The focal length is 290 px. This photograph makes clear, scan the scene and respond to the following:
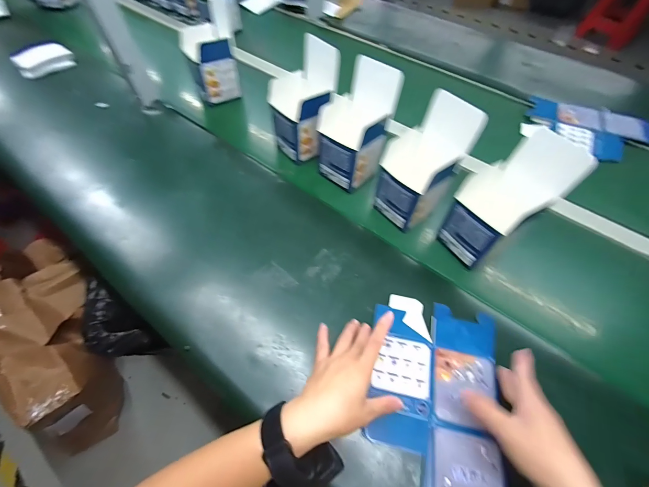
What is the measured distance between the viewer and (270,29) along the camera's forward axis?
3.009 feet

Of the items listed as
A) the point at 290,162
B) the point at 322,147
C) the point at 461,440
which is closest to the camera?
the point at 461,440

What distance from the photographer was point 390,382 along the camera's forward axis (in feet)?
1.203

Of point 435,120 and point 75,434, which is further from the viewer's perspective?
point 75,434

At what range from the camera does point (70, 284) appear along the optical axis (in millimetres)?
963

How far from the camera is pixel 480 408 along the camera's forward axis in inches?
12.06

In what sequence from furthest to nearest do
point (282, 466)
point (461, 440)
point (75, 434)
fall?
point (75, 434), point (461, 440), point (282, 466)

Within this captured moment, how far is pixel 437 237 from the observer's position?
19.07 inches

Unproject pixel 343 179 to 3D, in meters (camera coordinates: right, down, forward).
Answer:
(0.033, -0.113, 0.523)

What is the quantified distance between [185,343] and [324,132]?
37.6 cm

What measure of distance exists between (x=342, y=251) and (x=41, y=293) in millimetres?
1011

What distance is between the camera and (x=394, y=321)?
1.330 feet

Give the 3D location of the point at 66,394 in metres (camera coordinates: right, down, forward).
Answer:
(-0.638, 0.372, 0.729)

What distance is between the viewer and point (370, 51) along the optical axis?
0.848 metres

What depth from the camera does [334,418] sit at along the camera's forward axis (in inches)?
10.97

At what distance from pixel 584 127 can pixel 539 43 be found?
6.097 feet

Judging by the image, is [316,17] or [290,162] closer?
[290,162]

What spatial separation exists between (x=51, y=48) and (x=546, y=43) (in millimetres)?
2531

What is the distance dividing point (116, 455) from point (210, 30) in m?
1.163

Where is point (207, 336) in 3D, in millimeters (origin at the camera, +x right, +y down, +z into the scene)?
(-158, 126, 398)

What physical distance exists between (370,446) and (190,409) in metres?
0.839

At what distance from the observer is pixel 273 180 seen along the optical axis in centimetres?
55.4

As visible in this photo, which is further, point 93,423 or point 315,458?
point 93,423
